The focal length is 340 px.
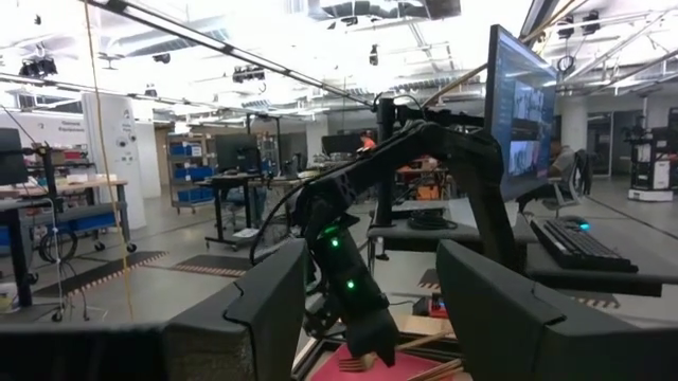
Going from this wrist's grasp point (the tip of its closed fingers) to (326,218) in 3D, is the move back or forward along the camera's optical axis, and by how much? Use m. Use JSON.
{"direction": "forward", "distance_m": 0.329}

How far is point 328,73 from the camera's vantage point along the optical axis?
557.9 cm

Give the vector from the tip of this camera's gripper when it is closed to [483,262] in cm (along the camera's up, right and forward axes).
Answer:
(0.1, 2.6, -2.3)

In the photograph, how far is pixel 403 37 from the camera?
499.3 cm

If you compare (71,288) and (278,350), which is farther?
(71,288)

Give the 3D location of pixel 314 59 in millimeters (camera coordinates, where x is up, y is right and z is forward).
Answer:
(2142, -446, 5477)

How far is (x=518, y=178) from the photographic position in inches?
38.33

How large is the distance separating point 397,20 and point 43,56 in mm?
4976

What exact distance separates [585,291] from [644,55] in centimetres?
628.3

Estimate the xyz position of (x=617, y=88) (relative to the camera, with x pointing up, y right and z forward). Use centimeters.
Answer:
(165.5, 432.3, 533.3)

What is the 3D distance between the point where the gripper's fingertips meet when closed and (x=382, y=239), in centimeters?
94.9

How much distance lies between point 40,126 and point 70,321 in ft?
12.018

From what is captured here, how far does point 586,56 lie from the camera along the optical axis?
519.4cm

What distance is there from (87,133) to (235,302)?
624.4 centimetres

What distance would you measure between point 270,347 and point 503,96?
34.59 inches

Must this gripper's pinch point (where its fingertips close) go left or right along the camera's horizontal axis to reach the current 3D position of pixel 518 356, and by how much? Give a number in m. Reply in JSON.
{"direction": "right", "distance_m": 0.023}

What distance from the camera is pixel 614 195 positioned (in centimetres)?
568.0

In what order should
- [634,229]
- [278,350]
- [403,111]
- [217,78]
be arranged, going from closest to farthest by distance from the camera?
[278,350], [403,111], [634,229], [217,78]

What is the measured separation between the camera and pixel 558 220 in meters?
1.214

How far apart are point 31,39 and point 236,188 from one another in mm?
3217

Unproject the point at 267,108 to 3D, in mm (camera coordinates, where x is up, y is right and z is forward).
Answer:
(1451, -1268, 5840)

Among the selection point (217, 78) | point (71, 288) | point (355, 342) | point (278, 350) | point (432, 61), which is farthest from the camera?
point (217, 78)

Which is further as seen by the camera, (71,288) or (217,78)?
(217,78)

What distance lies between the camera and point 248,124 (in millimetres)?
5458

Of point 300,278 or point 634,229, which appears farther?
point 634,229

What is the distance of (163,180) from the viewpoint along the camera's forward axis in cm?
626.3

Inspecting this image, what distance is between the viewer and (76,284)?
3.300 metres
